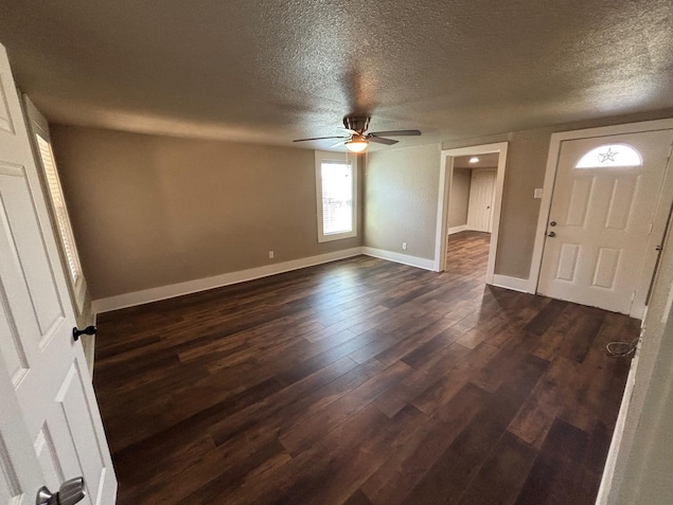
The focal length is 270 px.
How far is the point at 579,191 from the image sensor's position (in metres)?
3.27

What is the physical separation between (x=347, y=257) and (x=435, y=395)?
403cm

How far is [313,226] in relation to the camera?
5287mm

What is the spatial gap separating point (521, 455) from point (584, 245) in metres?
2.93

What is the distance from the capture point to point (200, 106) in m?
2.36

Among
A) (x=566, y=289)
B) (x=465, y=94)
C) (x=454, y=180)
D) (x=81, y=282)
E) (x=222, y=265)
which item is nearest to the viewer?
(x=465, y=94)

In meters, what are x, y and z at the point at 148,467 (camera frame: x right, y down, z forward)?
(-1.05, 1.21, 1.53)

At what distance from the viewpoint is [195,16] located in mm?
1168

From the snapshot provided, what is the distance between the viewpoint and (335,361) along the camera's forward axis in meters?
2.42

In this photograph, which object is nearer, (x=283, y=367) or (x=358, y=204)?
(x=283, y=367)

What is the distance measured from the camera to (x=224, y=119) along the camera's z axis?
2771 mm

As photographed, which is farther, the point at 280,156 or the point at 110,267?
the point at 280,156

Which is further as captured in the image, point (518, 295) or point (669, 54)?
point (518, 295)

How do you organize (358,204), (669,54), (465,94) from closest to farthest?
(669,54)
(465,94)
(358,204)

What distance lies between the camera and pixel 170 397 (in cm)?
203

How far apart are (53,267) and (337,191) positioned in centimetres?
481

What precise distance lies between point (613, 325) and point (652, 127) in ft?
6.79

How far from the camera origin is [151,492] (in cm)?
140

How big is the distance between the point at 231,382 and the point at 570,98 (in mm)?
3648

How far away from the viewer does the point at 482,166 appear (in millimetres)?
7969

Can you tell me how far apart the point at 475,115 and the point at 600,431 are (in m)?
2.77

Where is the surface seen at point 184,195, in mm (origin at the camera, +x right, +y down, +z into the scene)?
(-2128, -805, 3830)

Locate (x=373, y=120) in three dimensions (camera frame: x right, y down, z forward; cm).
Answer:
(40, -141, 289)
